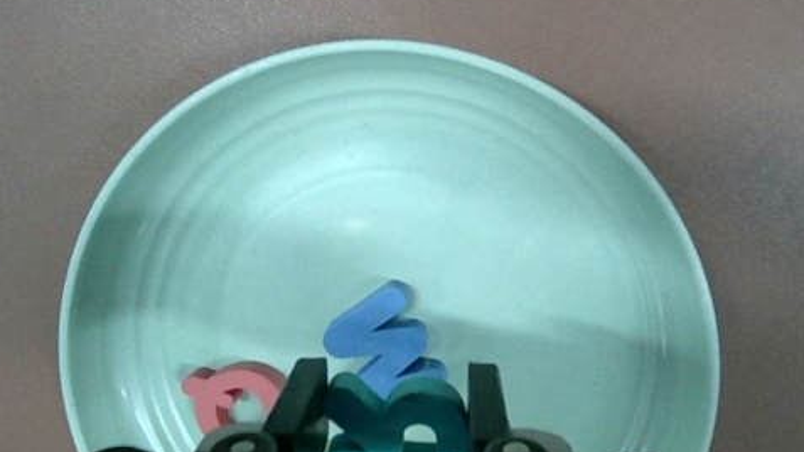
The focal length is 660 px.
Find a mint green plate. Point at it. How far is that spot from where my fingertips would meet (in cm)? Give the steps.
Where the fingertips would meet: at (395, 417), depth ≈ 16.4 cm
Mint green plate: at (332, 171), depth ≈ 21.0 cm
Forward = object depth − fingertip depth = 21.0 − 16.4 = 4.6 cm
Right of the fingertips ≈ -2.3 cm
Down from the fingertips ≈ -6.2 cm
Straight-line distance = √(forward² + right² + down²) = √(4.6² + (-2.3)² + (-6.2)²) = 8.1 cm
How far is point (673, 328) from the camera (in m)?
0.195
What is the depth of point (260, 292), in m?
0.217
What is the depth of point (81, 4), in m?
0.214
